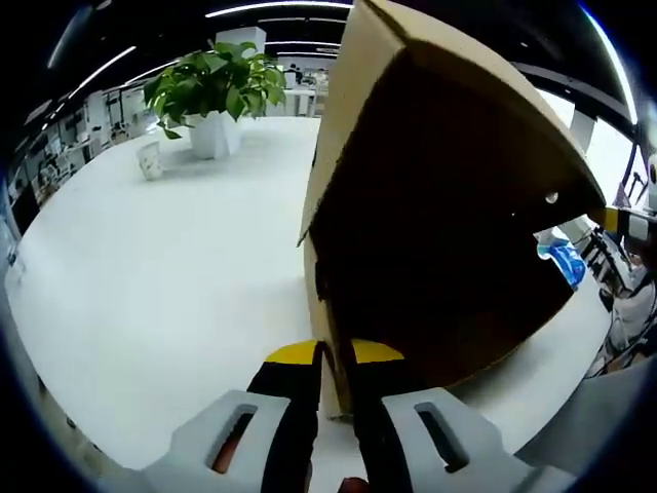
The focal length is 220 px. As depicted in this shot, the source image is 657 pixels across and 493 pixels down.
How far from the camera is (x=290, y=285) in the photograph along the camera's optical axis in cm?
22.2

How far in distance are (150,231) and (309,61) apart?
6.460m

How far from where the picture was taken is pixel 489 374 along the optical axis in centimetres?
15.6

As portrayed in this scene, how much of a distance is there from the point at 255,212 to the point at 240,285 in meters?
0.134

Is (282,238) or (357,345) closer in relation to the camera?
(357,345)

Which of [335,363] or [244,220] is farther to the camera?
[244,220]

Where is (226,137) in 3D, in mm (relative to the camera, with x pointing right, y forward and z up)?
(-267, 432, 262)

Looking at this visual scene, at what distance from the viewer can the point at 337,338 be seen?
0.100 meters

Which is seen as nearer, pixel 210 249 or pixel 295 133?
pixel 210 249

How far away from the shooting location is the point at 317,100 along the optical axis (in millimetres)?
2578

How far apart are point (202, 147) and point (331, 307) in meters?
0.531

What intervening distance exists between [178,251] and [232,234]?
0.081 m

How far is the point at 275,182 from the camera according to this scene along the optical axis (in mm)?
382

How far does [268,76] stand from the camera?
1.326 ft

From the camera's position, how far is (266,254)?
250mm

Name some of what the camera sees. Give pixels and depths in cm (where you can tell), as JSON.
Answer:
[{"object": "brown cardboard shoe box", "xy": [431, 226]}, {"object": "small pale cup", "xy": [152, 162]}, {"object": "bench", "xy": [155, 267], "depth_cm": 20.4}, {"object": "blue plastic pack", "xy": [563, 256]}, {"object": "white pot", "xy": [214, 137], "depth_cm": 41.0}]

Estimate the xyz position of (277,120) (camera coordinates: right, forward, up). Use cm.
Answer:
(-25.9, 82.5, 54.9)

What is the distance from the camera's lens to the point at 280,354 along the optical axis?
9.0 cm
